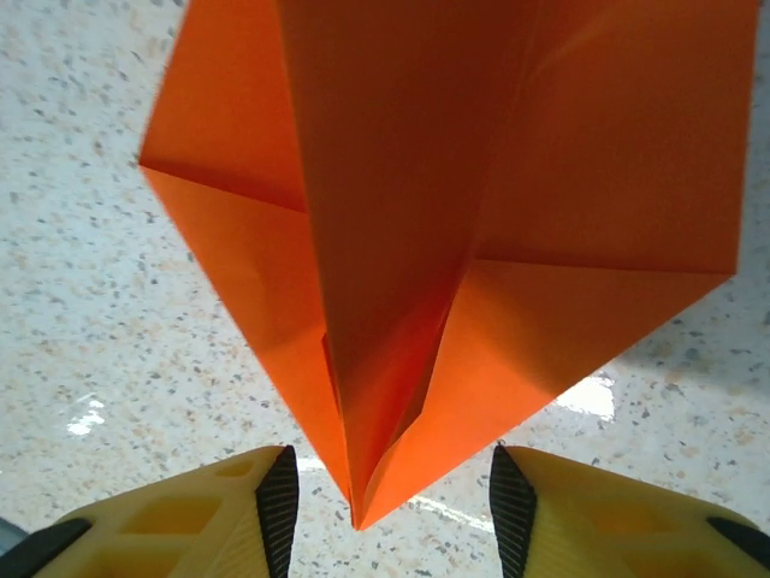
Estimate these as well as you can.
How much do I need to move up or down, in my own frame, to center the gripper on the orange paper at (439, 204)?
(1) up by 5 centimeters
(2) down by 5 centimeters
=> 1
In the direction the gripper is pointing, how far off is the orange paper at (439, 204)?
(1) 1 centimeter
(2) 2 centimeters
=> 2
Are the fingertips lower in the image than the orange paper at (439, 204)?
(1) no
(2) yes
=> 2
